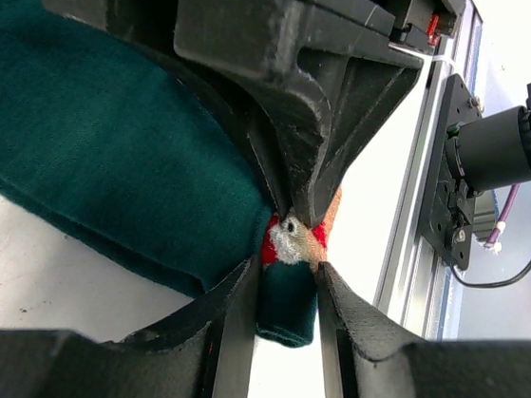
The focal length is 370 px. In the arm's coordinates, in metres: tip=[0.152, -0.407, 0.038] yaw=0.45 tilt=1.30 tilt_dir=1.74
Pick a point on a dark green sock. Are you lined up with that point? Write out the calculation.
Dark green sock: at (115, 164)
Where the gripper would land if it went straight down: (285, 268)
Gap right in the image ≈ -0.064 m
Gap up in the image ≈ 0.030 m
Image right, in the arm's axes = (cos(yaw), sin(yaw)) = (cos(0.45), sin(0.45)) = (0.900, 0.435)
Image up, in the arm's axes = (-sin(yaw), cos(yaw)) = (-0.435, 0.900)
Move = gap right * image right + gap up * image up = -0.064 * (0.900, 0.435) + 0.030 * (-0.435, 0.900) = (-0.071, -0.001) m
New position = tip + move = (0.152, -0.407) + (-0.071, -0.001) = (0.081, -0.408) m
Length of the move = sqrt((-0.071)^2 + (-0.001)^2) = 0.071 m
Lined up (within 0.02 m)? 0.071 >= 0.02, so no
